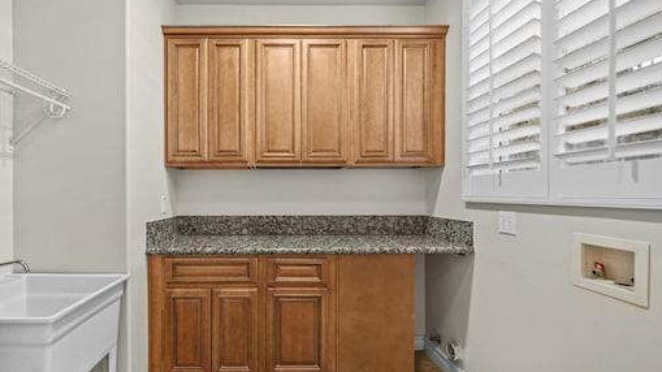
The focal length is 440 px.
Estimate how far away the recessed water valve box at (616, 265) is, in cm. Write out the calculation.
Opposite edges: (573, 270), (650, 270)
True span ≈ 26.6 cm
Span in the image = 650 - 573 = 77 px
Distance from the camera = focal length · true span / span in the image = 440 · 26.6 / 77 = 152.0 cm
